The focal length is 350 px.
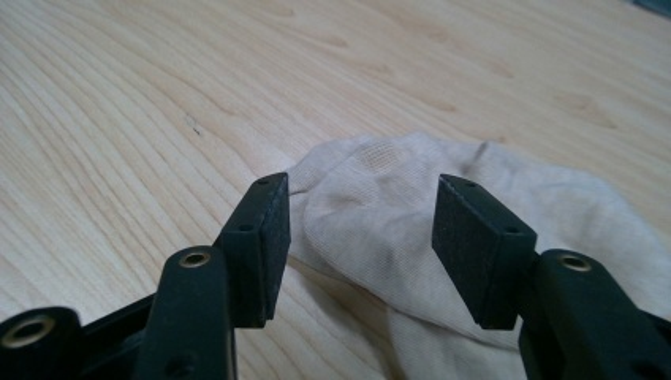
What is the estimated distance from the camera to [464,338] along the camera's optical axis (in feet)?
0.394

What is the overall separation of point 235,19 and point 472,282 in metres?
0.231

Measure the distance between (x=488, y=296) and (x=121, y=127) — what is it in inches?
7.27

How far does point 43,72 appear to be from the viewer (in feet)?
0.634

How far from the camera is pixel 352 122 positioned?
192mm

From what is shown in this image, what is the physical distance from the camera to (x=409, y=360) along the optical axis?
12.4 cm

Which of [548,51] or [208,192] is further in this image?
[548,51]

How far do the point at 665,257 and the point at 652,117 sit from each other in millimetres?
131

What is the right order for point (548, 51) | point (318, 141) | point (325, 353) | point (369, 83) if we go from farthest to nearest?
point (548, 51) > point (369, 83) > point (318, 141) > point (325, 353)

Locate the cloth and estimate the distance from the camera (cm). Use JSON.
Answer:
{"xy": [390, 228], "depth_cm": 13.3}

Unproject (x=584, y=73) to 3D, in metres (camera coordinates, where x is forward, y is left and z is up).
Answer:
(0.240, -0.176, 0.082)

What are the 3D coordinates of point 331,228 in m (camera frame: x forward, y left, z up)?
(0.139, 0.001, -0.016)

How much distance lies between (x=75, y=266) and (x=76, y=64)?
0.429 ft

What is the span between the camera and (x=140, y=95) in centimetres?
19.0

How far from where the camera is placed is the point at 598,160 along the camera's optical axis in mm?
195

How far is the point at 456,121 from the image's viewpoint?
20.1cm

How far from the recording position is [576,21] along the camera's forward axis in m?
0.278

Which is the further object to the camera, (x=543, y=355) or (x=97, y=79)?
(x=97, y=79)
